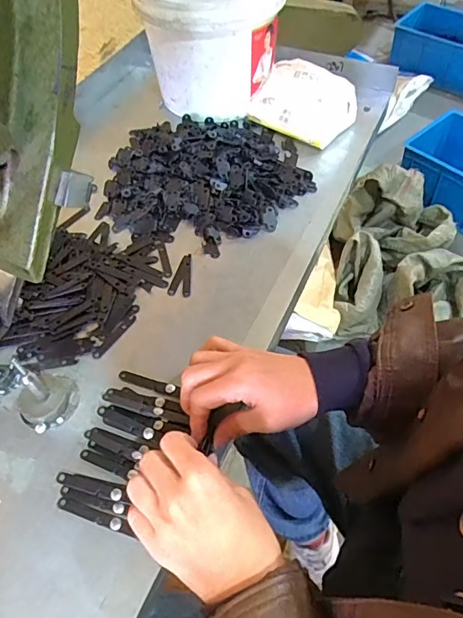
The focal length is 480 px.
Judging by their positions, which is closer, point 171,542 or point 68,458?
point 171,542

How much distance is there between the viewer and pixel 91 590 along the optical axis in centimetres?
33.6

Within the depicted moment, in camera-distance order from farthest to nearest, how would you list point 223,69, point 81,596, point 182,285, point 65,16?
point 223,69
point 182,285
point 81,596
point 65,16

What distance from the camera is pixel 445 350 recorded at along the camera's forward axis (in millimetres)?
355

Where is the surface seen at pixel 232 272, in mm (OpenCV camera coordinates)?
(2, -38, 494)

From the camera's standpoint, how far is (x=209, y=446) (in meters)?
0.373

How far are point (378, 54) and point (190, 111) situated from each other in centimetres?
212.7

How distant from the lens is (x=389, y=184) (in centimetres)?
141.3

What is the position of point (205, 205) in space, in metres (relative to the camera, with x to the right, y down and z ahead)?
(-0.029, -0.117, 0.541)

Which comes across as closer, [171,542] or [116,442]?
[171,542]

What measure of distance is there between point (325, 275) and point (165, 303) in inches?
38.54

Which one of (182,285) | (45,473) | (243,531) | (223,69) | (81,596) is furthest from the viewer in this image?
(223,69)

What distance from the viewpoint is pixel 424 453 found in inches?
12.00

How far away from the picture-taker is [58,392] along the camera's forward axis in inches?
16.40

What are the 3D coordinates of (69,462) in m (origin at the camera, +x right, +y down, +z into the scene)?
(-0.127, 0.120, 0.386)

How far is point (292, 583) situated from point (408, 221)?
1.365 meters

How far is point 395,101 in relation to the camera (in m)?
1.956

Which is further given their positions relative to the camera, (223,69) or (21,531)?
(223,69)

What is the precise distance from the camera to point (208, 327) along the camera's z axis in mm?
462

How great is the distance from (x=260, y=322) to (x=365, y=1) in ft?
8.512

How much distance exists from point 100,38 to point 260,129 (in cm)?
140.0

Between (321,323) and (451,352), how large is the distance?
92.7 centimetres

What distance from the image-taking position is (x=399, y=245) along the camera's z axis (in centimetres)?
143.7
